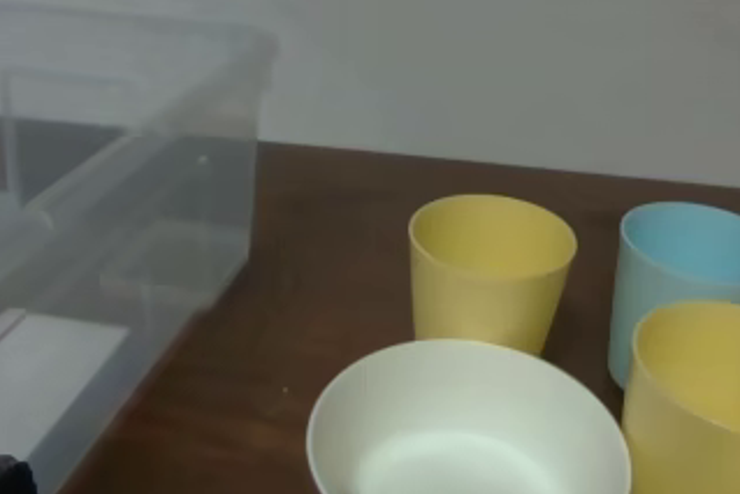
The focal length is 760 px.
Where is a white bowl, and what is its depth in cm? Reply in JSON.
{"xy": [467, 444], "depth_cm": 33.4}
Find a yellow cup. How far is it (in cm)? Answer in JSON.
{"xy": [492, 244], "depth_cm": 37.8}
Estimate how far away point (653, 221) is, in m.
0.37
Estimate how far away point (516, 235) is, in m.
0.37
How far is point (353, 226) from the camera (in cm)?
51.2
